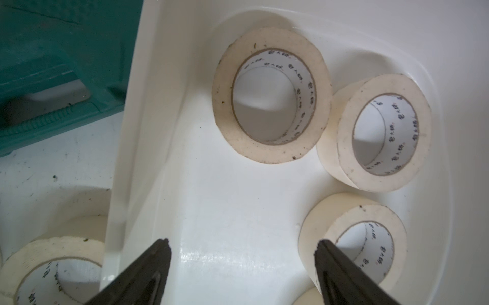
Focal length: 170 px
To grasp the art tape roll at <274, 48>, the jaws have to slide right.
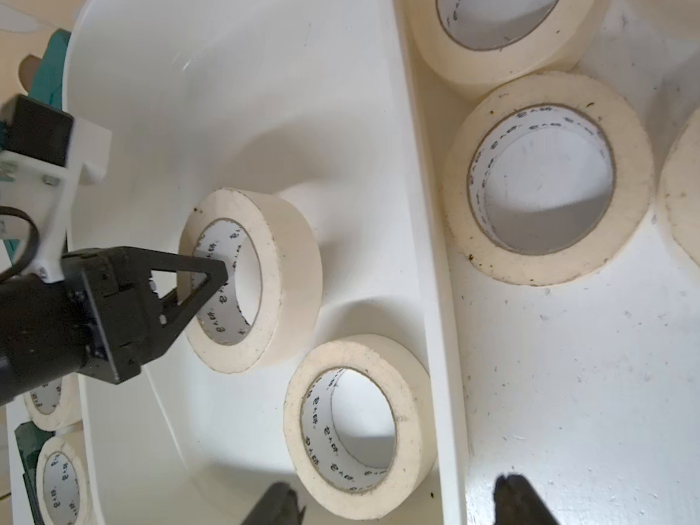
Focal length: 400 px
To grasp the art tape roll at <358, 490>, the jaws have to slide left.
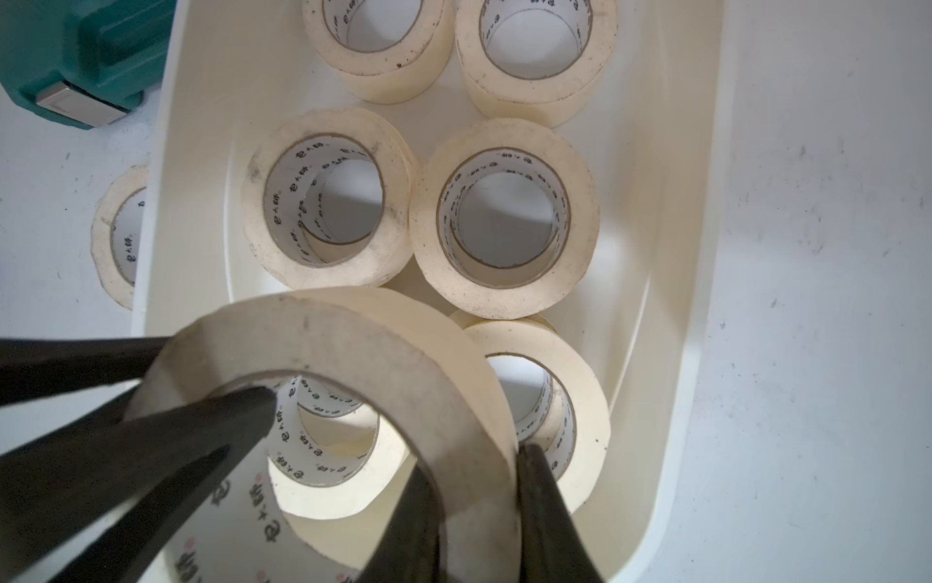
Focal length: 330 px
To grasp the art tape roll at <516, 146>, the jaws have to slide right.
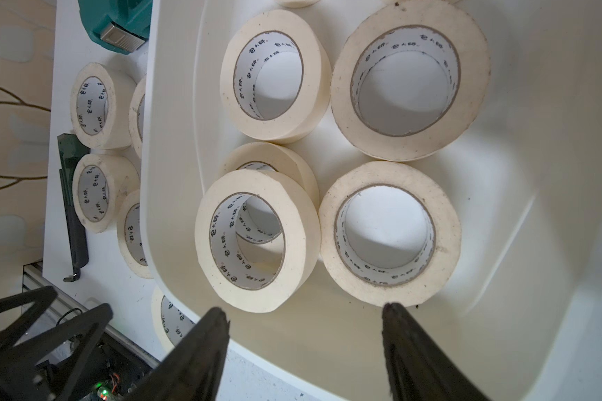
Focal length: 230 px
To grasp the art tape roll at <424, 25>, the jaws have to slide right.
